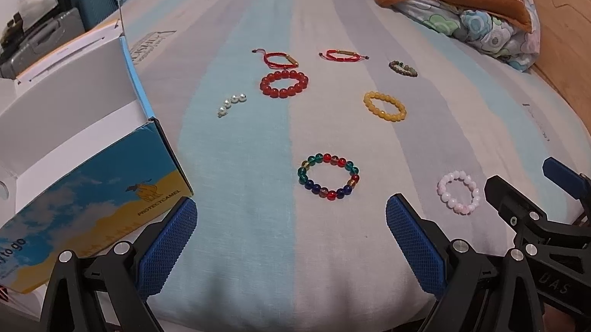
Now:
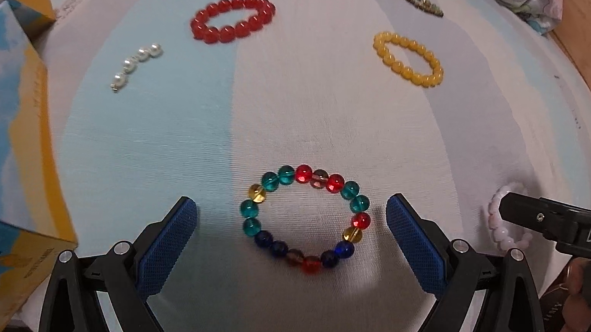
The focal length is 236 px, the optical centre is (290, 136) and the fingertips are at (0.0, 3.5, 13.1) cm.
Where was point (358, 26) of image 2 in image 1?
[355, 89]
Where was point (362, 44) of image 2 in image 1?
[357, 100]
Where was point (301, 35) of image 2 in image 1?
[323, 95]
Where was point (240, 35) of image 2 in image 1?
[290, 94]
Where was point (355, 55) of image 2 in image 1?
[352, 106]
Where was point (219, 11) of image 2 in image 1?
[274, 78]
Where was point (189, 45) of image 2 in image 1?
[261, 97]
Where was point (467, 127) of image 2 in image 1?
[420, 141]
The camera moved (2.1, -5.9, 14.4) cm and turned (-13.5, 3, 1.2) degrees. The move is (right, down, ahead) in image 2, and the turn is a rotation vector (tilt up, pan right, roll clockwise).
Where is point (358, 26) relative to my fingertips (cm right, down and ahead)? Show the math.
Same point in image 1: (355, 89)
Lens distortion: too large to triangulate
Estimated depth ≈ 19.5 cm
Right of the camera ≈ 6.2 cm
Down from the camera ≈ -10.2 cm
Offset = (right, down, depth) - fingertips = (6.2, -10.2, 19.5) - (0.0, 3.5, 13.1) = (6.2, -13.7, 6.4) cm
Between the fingers? no
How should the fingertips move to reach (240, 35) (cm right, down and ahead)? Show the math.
Same point in image 1: (290, 94)
Lens distortion: too large to triangulate
Estimated depth ≈ 17.3 cm
Right of the camera ≈ -4.0 cm
Down from the camera ≈ -8.1 cm
Offset = (right, down, depth) - fingertips = (-4.0, -8.1, 17.3) - (0.0, 3.5, 13.1) = (-4.0, -11.6, 4.2) cm
Between the fingers? no
